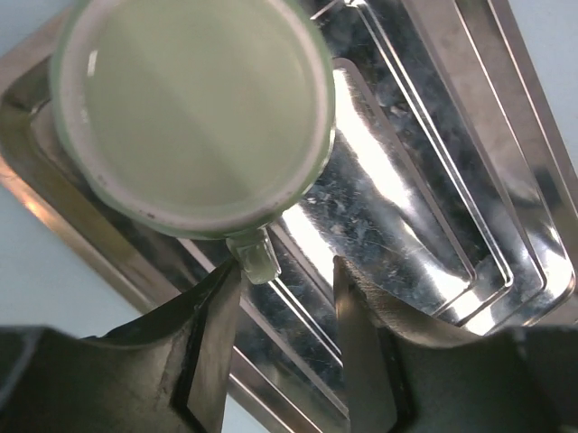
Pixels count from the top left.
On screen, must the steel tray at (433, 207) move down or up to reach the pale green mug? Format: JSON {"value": "up"}
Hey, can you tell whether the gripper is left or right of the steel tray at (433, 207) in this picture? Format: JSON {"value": "left"}
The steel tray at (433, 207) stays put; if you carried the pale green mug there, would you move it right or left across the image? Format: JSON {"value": "right"}
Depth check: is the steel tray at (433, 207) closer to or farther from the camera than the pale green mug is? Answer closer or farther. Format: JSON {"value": "farther"}
